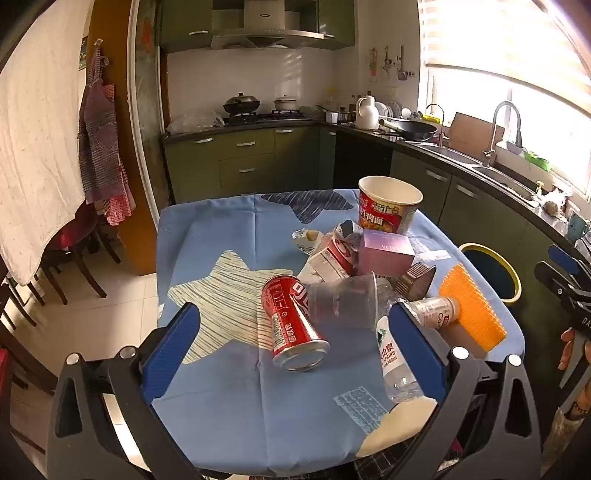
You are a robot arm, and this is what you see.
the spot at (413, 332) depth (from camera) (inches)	3.2
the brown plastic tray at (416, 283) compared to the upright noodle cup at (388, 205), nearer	brown plastic tray
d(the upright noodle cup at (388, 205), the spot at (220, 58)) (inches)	85.4
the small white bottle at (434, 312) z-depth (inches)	9.6
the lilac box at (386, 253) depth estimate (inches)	11.5
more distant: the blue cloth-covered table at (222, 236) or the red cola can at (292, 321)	blue cloth-covered table
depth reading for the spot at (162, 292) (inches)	13.4
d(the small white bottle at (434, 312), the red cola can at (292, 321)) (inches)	7.3
